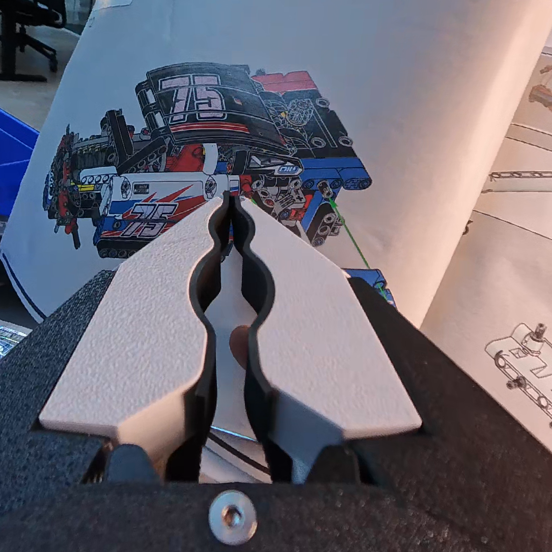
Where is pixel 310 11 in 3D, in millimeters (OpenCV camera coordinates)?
(12, -96, 139)

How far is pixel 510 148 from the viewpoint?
0.511 ft

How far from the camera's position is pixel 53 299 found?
184mm

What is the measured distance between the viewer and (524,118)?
0.15 metres

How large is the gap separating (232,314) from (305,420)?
0.295 feet

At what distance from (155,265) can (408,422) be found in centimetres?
6.2

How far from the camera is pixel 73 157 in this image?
18.7cm

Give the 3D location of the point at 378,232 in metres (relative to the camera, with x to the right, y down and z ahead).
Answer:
(0.034, -0.016, 0.142)

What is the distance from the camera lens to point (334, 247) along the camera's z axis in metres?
0.15

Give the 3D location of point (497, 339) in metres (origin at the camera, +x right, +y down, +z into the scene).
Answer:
(0.080, 0.022, 0.162)

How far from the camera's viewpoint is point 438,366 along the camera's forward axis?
79 mm

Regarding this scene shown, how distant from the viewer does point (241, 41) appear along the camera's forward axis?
0.15 m

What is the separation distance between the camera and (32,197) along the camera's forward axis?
8.14 inches

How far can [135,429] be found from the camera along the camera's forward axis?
0.07m
